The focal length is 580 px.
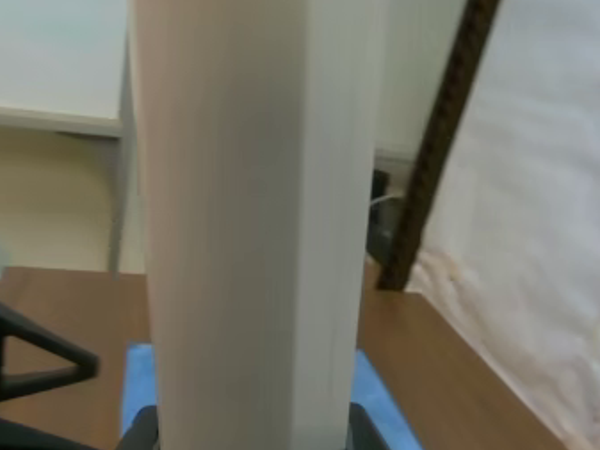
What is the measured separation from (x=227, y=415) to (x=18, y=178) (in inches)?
57.49

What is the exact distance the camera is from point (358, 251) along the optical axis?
7.2cm

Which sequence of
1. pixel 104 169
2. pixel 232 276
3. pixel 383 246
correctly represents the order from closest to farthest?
pixel 232 276 < pixel 383 246 < pixel 104 169

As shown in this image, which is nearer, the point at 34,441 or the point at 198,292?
the point at 198,292

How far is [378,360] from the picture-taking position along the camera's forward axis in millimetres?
783

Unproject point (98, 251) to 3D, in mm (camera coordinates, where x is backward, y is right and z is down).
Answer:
(-1496, -531, 70)

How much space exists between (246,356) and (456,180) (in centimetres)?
94.2

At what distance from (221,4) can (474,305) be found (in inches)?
34.60

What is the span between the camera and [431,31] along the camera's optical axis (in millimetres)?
1199

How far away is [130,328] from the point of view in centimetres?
73.4

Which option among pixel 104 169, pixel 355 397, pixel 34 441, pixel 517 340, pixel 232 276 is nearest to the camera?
pixel 232 276

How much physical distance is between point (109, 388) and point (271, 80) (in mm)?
619

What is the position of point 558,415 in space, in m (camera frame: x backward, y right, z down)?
(-0.708, 0.301, 0.224)

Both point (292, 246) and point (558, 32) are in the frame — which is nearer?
point (292, 246)

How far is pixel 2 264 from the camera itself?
0.278 m

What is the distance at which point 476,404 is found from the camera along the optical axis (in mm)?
729

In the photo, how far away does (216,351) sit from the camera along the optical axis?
0.064 metres

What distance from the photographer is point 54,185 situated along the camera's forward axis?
4.568 ft

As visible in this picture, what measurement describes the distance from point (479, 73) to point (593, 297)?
0.412m

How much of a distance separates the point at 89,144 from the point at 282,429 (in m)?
1.439

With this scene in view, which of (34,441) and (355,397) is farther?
(355,397)

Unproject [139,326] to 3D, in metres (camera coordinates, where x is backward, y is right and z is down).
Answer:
(-0.737, -0.208, 0.131)

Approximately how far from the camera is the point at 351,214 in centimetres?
6.8
